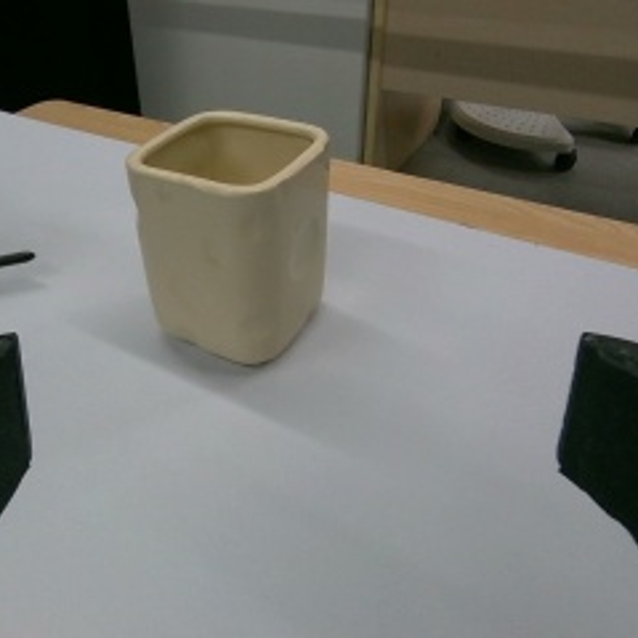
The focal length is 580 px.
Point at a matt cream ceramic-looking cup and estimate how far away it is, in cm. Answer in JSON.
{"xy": [198, 224], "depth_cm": 25.7}
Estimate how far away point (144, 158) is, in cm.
27.5
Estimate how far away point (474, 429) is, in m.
0.271
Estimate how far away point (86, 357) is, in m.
0.326
